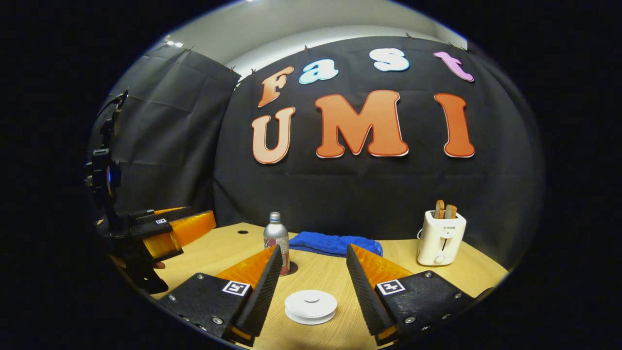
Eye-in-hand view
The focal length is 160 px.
Prompt: Range to the blue cloth at x=335, y=242? Tell me briefly.
Response: The distance from the camera to the blue cloth at x=335, y=242 is 56.1 cm.

Prompt: Is pixel x=239, y=274 or the table at x=330, y=277 the nearer one? Tell me briefly.
Response: Depth-wise, of pixel x=239, y=274 and the table at x=330, y=277, the nearer is pixel x=239, y=274.

Prompt: I'd like the distance from the camera to pixel x=344, y=280. Tell me briefly.
Response: Pixel x=344, y=280 sits 32.9 cm from the camera.

